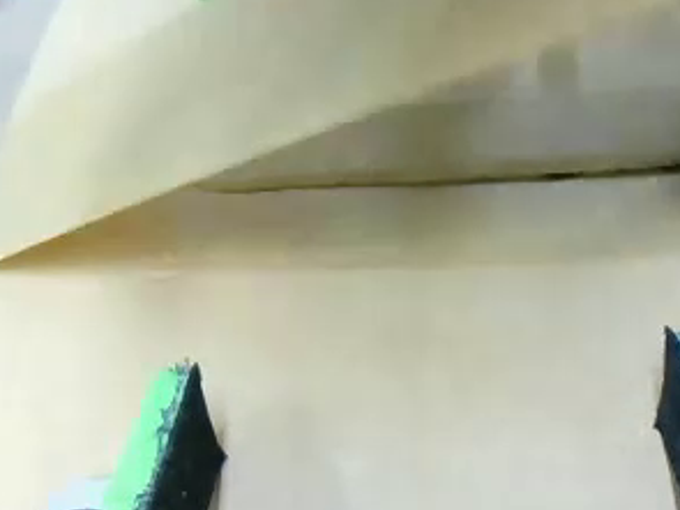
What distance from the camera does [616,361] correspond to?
0.15 m

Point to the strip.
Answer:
(399,47)

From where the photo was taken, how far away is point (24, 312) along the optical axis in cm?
19.3

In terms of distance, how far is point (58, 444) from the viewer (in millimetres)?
166

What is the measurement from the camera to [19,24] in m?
0.44

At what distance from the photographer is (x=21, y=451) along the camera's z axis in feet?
0.54

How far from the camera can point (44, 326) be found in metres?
0.19

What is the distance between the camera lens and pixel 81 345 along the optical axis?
0.18 meters

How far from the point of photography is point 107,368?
0.580 feet

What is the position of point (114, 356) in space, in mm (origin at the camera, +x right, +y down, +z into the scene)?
(-49, 23, 179)
